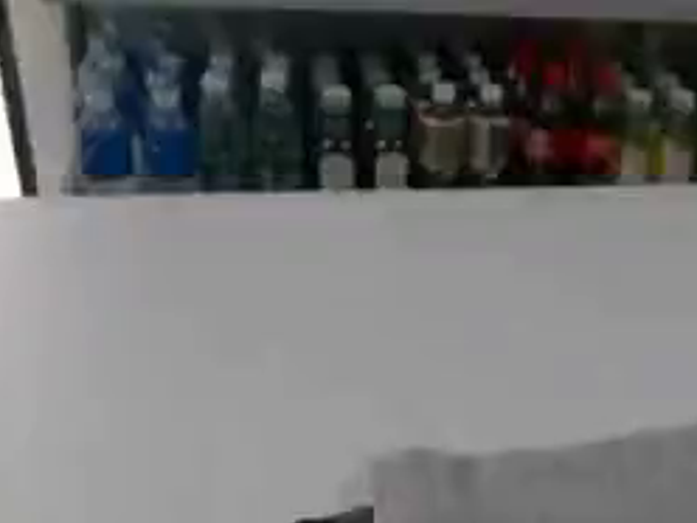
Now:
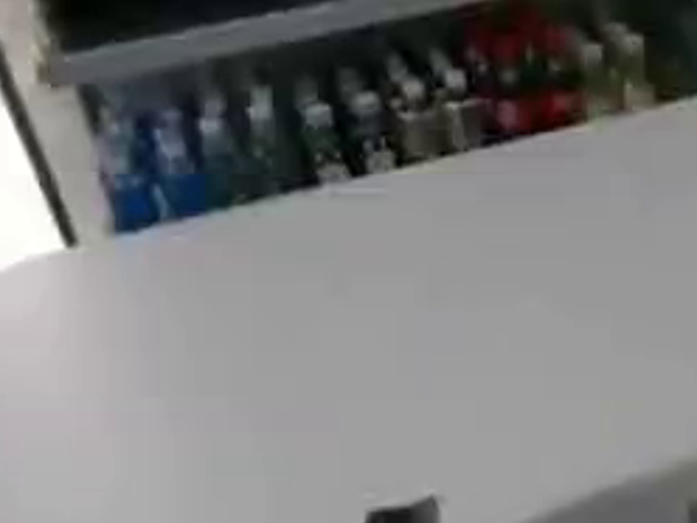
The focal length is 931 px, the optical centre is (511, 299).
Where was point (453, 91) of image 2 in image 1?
[486, 105]
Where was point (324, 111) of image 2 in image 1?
[343, 95]
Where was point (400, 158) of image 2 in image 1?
[413, 167]
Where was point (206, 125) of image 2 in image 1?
[210, 81]
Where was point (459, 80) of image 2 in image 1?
[495, 95]
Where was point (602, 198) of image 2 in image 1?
out of view
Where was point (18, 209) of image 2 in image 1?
out of view
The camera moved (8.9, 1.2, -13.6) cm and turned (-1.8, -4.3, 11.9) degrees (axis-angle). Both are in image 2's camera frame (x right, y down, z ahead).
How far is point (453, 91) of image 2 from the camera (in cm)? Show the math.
In image 1: (486, 105)
Lens distortion: small
With the camera's turn undone = (486, 105) rotated by (1.8, 4.3, -11.9) degrees = (513, 77)
Disparity in x = 513 − 453 = 60 px
Pixels from centre = 513 − 511 = 2 px
Depth = (focal length × move right − pixels from centre × move ahead) ÷ disparity = (931 × 8.9 − 2 × (-13.6)) ÷ 60 = (8285.9 − (-27.2)) ÷ 60 = 8313.1 ÷ 60 = 138.6 cm
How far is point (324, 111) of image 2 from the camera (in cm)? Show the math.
In image 1: (343, 95)
Lens distortion: small
With the camera's turn undone = (343, 95) rotated by (1.8, 4.3, -11.9) degrees = (372, 99)
Disparity in x = 372 − 324 = 48 px
Pixels from centre = 372 − 511 = -139 px
Depth = (focal length × move right − pixels from centre × move ahead) ÷ disparity = (931 × 8.9 − (-139) × (-13.6)) ÷ 48 = (8285.9 − 1890.4) ÷ 48 = 6395.5 ÷ 48 = 133.2 cm
